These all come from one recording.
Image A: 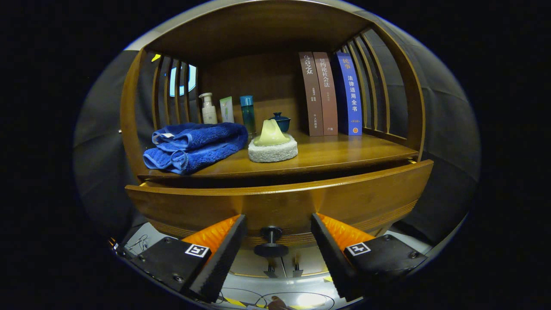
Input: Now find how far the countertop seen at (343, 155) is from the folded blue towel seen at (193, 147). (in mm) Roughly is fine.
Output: 224 millimeters.
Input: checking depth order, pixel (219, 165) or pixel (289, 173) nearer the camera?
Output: Pixel (289, 173).
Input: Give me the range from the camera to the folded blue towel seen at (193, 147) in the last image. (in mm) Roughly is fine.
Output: 185 millimeters.
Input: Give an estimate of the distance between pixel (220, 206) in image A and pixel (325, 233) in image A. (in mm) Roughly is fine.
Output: 99 millimeters.
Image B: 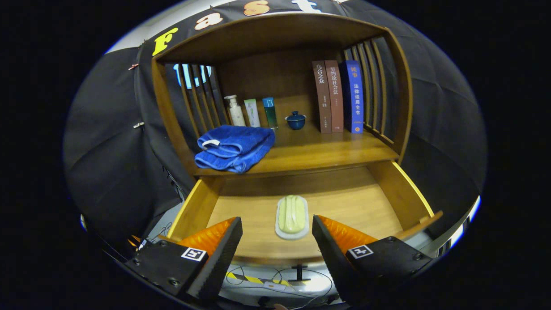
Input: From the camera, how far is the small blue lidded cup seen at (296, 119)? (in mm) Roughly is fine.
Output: 468 millimeters.
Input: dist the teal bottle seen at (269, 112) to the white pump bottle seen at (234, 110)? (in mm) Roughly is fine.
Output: 124 millimeters.
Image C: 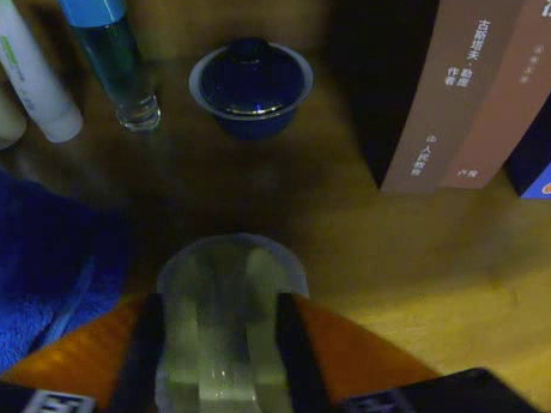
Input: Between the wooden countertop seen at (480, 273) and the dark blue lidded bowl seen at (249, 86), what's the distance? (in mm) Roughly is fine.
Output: 182 millimeters.
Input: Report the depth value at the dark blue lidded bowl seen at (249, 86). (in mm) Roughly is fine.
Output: 211 millimeters.
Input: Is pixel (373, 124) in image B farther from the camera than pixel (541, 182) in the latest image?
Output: Yes.
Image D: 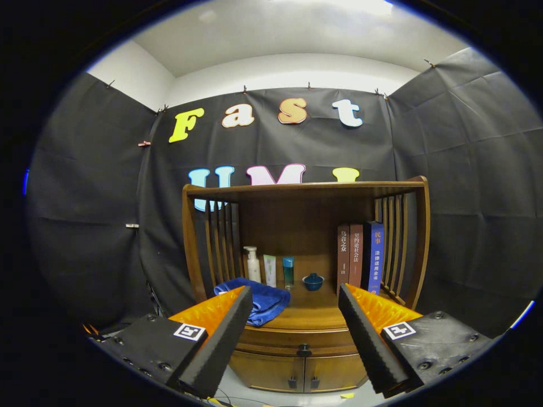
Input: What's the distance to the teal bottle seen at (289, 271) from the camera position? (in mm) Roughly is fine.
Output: 607 millimeters.
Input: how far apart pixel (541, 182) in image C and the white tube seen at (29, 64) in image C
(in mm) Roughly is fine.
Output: 336 millimeters.
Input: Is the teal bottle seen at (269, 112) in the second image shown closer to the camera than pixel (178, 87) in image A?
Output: No.
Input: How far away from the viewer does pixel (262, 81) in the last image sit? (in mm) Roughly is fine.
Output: 1326 millimeters.
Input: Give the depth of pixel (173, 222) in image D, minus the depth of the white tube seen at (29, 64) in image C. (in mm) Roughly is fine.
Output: 958 millimeters.
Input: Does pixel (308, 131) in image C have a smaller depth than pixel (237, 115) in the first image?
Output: Yes.
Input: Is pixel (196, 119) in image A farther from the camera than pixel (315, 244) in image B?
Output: Yes.
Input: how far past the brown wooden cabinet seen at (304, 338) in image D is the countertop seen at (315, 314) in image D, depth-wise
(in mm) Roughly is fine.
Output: 81 millimeters.
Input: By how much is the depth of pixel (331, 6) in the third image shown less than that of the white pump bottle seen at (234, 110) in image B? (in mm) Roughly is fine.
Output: 228 millimeters.
